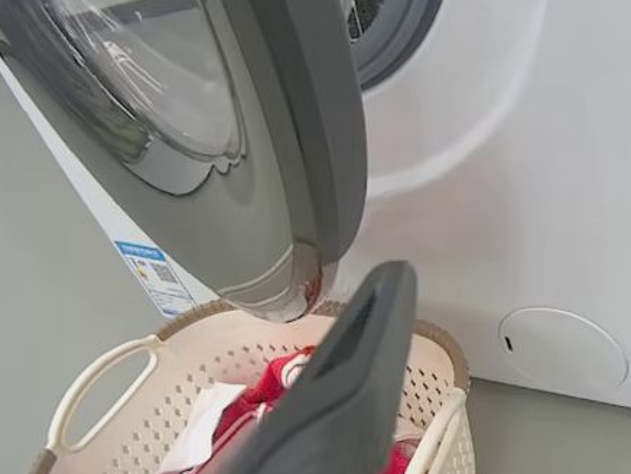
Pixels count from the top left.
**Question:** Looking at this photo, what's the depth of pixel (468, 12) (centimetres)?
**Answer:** 38.5 centimetres from the camera.

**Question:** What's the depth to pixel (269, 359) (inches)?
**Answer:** Somewhere near 24.9 inches.

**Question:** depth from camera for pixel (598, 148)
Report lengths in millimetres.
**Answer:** Estimated at 372 millimetres.

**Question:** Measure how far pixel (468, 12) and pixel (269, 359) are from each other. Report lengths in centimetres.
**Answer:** Looks like 35.4 centimetres.

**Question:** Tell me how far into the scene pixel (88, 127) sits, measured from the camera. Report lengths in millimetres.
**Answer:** Pixel (88, 127) sits about 572 millimetres away.

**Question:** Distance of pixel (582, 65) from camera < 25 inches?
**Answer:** yes

